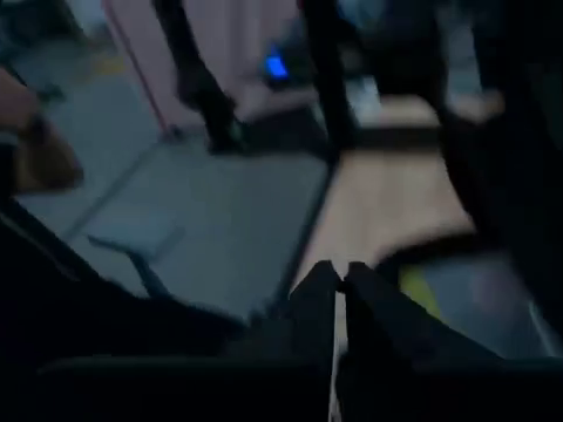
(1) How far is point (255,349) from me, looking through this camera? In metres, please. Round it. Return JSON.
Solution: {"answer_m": 0.06}
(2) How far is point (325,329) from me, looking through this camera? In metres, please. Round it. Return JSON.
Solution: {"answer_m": 0.07}
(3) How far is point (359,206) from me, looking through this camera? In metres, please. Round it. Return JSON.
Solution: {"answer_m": 0.56}
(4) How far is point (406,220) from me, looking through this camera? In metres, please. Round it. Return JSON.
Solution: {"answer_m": 0.52}
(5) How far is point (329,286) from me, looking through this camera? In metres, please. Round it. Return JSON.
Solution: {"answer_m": 0.09}
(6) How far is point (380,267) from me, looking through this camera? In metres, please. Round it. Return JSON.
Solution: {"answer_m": 0.47}
